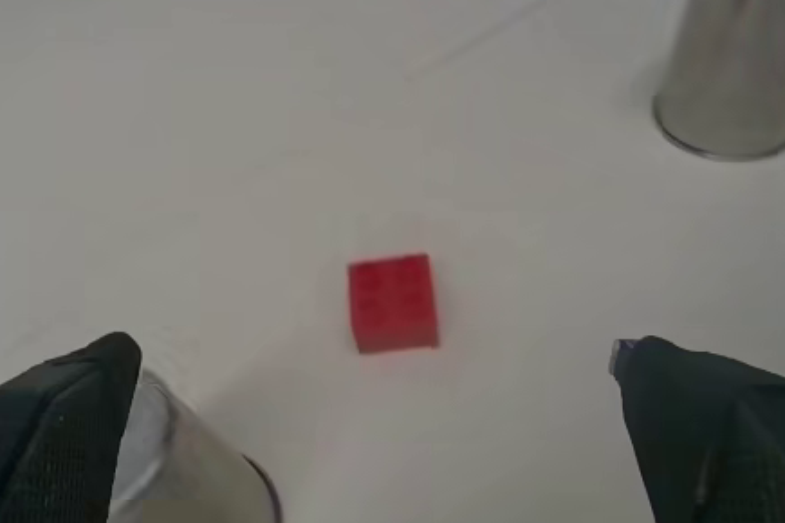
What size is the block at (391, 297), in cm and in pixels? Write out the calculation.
Real span ≈ 3.3 cm
Edge pixels: (388, 259), (396, 349)
Apparent span = √((396 - 388)² + (349 - 259)²) = 90 px
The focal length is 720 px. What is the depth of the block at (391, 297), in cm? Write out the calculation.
Depth = focal length × real span / apparent span = 720 × 3.3 / 90 = 26.4 cm
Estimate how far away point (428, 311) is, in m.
0.251
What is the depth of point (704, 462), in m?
0.076
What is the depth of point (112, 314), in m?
0.308
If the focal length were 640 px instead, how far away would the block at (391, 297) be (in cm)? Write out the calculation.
Depth = focal length × real span / apparent span = 640 × 3.3 / 90 = 23.5 cm
